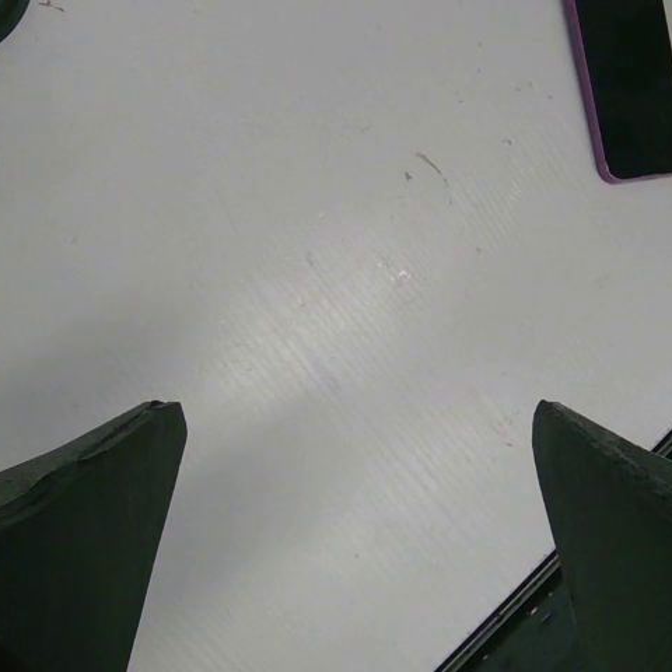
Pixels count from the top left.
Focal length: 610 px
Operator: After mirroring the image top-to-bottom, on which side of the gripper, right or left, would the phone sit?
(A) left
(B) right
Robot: B
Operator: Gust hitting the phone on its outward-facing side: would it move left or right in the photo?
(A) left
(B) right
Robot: A
